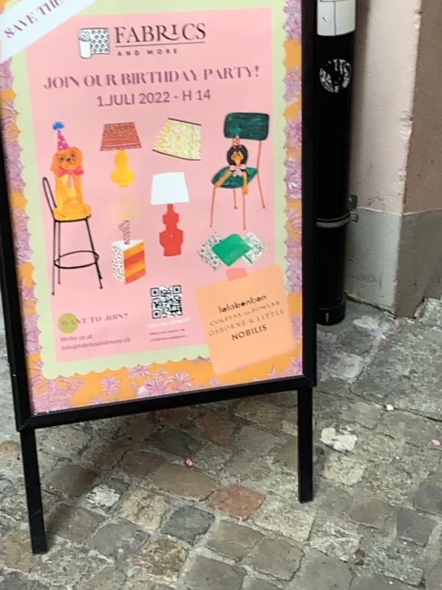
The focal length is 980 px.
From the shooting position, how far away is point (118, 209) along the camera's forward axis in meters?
1.86

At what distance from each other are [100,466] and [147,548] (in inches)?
11.1

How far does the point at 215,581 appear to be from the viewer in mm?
1924

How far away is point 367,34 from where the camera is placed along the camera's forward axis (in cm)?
237

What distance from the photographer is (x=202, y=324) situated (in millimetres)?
1967

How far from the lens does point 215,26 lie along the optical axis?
1.82m

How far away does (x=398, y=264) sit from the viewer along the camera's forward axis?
9.28 feet

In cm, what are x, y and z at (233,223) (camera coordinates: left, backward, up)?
(-3, -193, 14)

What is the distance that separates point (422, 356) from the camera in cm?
265

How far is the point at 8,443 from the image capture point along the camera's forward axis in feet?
7.42

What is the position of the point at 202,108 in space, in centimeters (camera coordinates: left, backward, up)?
(4, -186, 35)

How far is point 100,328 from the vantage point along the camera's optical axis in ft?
6.23

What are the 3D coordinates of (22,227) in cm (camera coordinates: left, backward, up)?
(37, -180, 12)

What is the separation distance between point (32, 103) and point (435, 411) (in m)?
1.28

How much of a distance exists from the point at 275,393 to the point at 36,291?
33.2 inches
